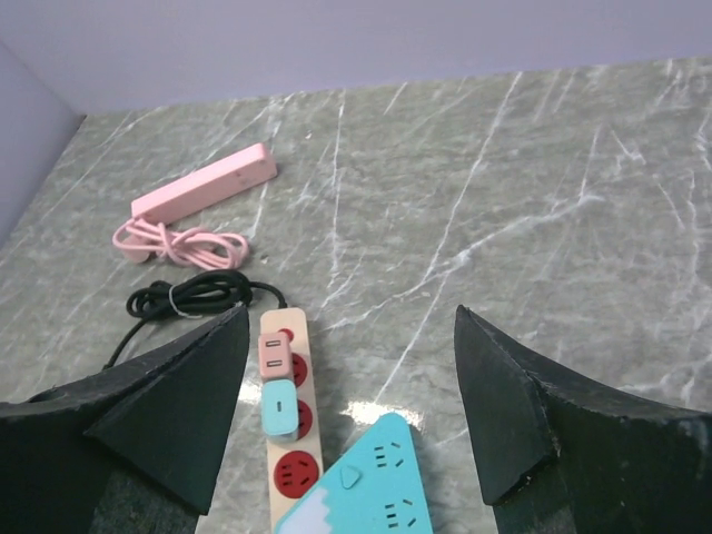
For alignment with the beige power strip, what lateral step should the arm take?
Answer:
left 5.2 cm
How far past the fingertips, in the pointing direction, is the beige power strip?
Answer:
2.2 cm
